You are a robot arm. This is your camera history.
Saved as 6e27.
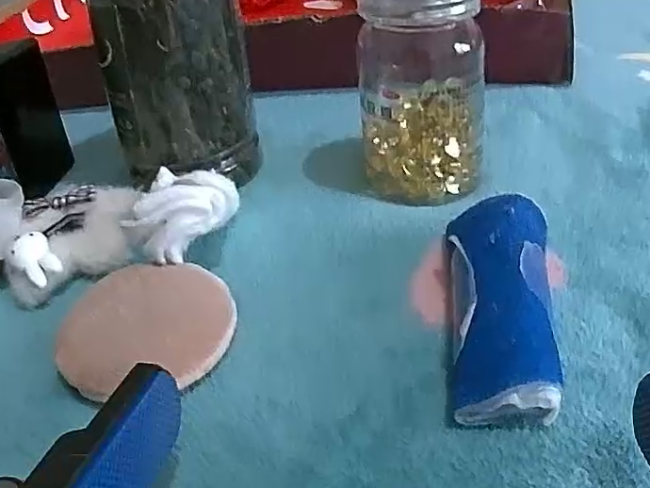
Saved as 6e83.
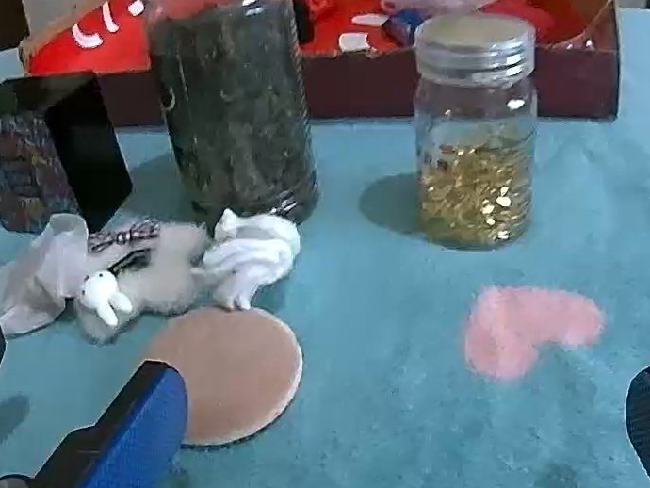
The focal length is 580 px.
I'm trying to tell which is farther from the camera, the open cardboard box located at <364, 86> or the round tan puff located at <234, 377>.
The open cardboard box
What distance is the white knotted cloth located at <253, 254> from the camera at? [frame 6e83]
17.7 centimetres
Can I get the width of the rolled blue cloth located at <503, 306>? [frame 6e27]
2.8 centimetres
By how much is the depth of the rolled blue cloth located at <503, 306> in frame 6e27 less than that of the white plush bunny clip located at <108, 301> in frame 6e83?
4.4 centimetres
